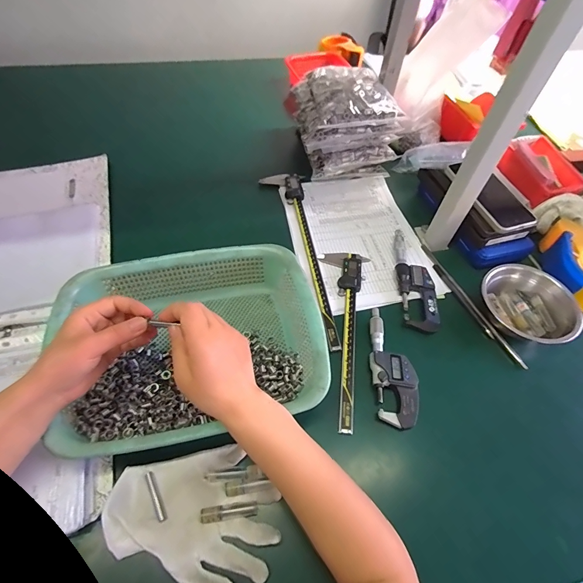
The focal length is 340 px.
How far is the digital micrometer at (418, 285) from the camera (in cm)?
53.4
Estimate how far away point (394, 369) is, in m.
0.441
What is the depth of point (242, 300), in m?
0.372
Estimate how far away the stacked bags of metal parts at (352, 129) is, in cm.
67.8
